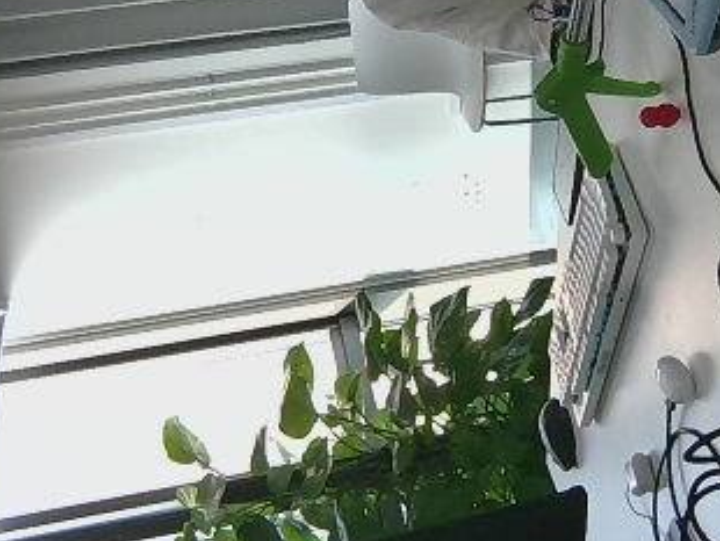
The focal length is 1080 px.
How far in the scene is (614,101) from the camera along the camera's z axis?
1.12 metres

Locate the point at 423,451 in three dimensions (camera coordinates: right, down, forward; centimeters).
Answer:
(17.8, 49.8, 301.6)

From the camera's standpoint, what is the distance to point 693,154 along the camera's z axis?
3.075ft

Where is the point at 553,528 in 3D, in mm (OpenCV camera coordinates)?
(175, 232, 983)

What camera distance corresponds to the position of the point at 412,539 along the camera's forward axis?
0.94 m

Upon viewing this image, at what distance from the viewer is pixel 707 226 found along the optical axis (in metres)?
0.94

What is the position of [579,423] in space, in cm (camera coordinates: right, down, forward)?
(28.9, 20.2, 141.9)

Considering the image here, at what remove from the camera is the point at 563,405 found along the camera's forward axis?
1.42m

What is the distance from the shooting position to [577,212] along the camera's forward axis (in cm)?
122.8

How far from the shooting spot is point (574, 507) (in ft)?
3.18

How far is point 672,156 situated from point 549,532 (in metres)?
0.36

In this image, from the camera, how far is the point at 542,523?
974 mm

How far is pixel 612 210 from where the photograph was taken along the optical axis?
3.624 feet
